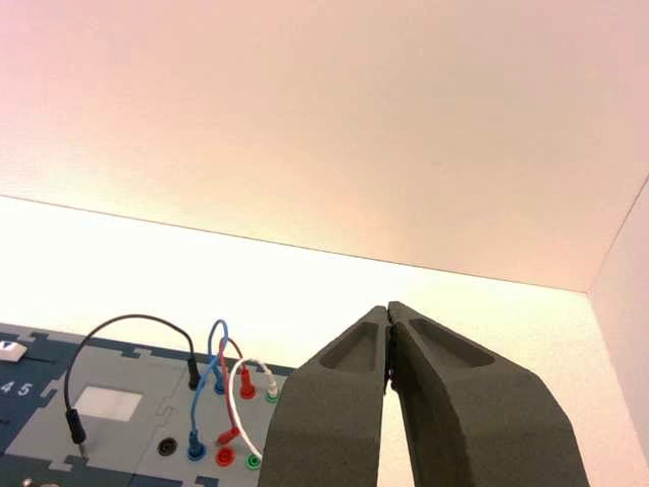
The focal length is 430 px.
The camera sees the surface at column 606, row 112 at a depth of 455 mm.
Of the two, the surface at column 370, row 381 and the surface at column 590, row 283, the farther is the surface at column 590, row 283.
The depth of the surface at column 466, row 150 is 517 mm.
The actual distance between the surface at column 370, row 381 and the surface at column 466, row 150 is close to 486 mm.
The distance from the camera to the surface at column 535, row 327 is 548 mm.
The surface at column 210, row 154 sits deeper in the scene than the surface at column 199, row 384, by 256 mm.
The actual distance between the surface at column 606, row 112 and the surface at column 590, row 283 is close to 255 mm.
